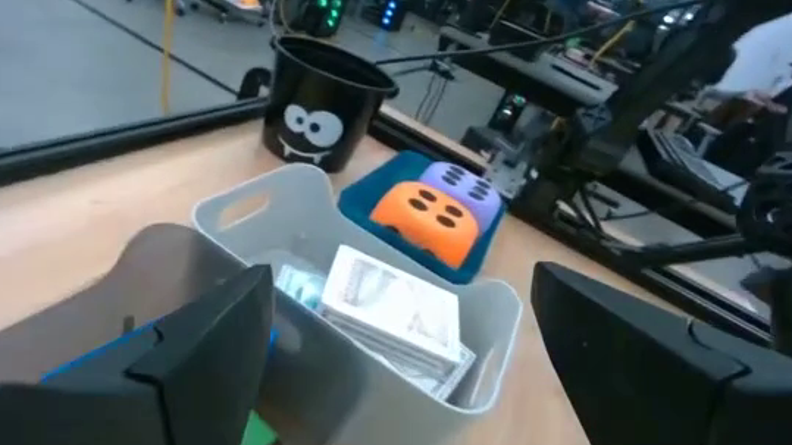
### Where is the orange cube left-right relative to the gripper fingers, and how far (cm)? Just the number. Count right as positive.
4

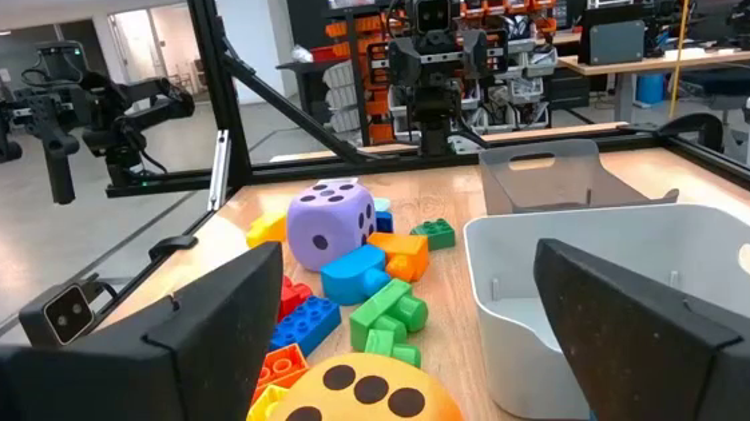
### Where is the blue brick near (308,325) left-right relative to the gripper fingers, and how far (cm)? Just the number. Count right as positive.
-6

